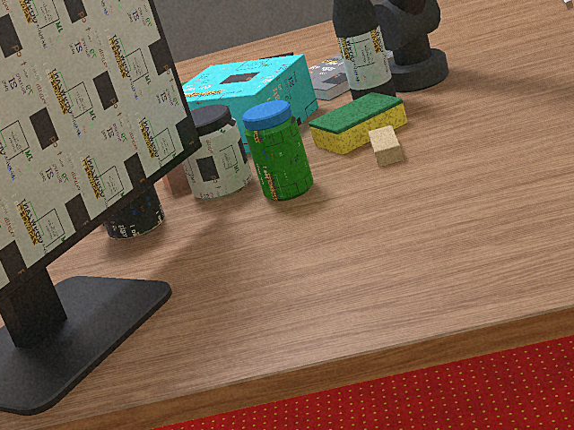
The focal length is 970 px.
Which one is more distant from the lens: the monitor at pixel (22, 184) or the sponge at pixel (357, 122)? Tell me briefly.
Probably the sponge.

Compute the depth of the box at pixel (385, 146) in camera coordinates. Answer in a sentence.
The box at pixel (385, 146) sits about 116.7 centimetres away.

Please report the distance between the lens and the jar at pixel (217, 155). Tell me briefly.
Somewhere near 118.9 centimetres.

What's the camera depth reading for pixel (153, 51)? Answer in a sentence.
It's 110.1 centimetres away.

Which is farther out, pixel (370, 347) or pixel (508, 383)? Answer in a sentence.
Pixel (508, 383) is the farther one.

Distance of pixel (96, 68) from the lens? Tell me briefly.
Close to 102.6 centimetres.

